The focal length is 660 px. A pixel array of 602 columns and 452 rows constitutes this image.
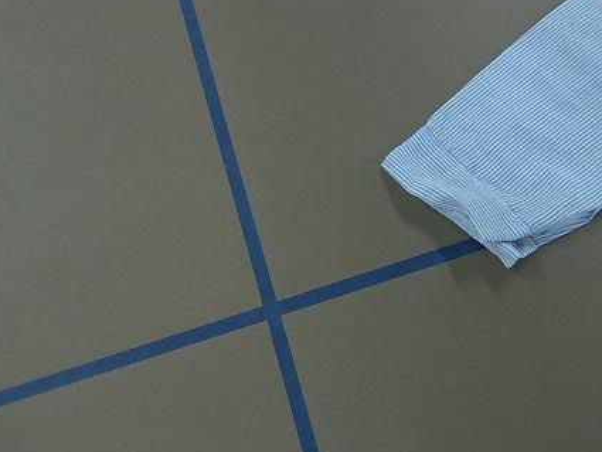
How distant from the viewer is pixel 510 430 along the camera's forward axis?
414 mm

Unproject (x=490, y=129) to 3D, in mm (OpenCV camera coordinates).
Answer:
(134, -68, 457)

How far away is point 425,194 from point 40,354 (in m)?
0.29

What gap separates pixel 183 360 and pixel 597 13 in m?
0.39

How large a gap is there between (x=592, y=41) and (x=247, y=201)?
276 millimetres

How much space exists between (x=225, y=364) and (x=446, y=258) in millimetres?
165

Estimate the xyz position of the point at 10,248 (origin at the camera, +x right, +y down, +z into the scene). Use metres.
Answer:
(-0.212, 0.016, 0.493)

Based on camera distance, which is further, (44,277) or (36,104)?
(36,104)

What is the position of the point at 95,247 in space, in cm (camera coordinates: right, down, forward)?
(-14.8, 1.5, 48.4)

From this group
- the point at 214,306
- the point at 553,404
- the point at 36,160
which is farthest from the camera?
the point at 36,160

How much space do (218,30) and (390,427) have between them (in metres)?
0.32

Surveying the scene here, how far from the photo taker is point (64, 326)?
1.553 feet

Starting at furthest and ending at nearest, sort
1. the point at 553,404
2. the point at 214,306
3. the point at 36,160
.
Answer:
the point at 36,160
the point at 214,306
the point at 553,404

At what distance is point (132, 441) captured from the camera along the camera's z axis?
448 millimetres

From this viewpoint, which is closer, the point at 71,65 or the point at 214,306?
the point at 214,306

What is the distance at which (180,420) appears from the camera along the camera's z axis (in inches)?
17.58

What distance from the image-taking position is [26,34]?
1.757 feet

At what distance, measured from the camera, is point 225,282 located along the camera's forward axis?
46.4 centimetres

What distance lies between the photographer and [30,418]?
1.516 feet

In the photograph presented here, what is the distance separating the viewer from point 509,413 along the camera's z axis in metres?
0.42

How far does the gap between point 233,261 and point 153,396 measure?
0.10m

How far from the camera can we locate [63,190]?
498 mm

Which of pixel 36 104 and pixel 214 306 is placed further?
pixel 36 104
